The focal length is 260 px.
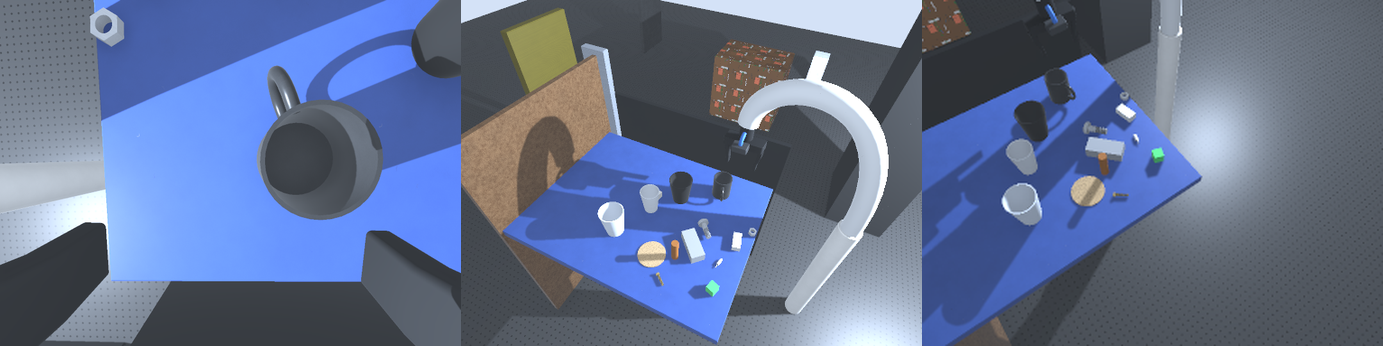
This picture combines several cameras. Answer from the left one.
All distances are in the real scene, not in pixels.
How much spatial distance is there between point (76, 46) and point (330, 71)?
1095 millimetres

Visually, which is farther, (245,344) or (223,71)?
(245,344)

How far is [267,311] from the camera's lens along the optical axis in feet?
1.294

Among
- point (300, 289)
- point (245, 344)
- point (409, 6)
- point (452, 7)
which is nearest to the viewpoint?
point (452, 7)

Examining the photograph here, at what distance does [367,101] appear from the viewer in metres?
0.242

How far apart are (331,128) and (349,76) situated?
0.067 m

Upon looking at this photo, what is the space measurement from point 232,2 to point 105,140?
0.179 meters

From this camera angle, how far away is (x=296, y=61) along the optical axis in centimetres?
24.4

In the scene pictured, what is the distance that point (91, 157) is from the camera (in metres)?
1.031

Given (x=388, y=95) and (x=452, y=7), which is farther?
(x=388, y=95)

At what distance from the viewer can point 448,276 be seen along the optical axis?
0.216 feet

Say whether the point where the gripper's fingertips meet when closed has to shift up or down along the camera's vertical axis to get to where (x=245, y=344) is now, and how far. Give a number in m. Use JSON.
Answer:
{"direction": "down", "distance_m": 0.183}

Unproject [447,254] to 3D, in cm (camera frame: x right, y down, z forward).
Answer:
(20.2, 7.5, 24.5)

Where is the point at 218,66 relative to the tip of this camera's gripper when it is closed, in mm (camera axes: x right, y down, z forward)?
(-13, -132, 151)

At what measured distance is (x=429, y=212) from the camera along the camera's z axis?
244 millimetres

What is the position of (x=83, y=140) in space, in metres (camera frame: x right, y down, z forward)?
(-0.575, -0.127, 1.030)

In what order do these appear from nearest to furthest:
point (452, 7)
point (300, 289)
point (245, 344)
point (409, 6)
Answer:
point (452, 7) → point (409, 6) → point (245, 344) → point (300, 289)

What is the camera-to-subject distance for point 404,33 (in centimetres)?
23.5

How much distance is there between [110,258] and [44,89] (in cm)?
105.4

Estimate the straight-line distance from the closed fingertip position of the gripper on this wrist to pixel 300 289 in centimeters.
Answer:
41.3

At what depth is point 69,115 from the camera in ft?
3.370

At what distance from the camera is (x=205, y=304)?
0.419 metres

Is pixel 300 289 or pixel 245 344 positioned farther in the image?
pixel 300 289

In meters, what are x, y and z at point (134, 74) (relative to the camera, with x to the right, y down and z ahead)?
(-0.093, -0.096, 0.256)

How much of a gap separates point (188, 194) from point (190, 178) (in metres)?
0.015

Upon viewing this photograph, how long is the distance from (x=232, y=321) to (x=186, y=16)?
0.383m
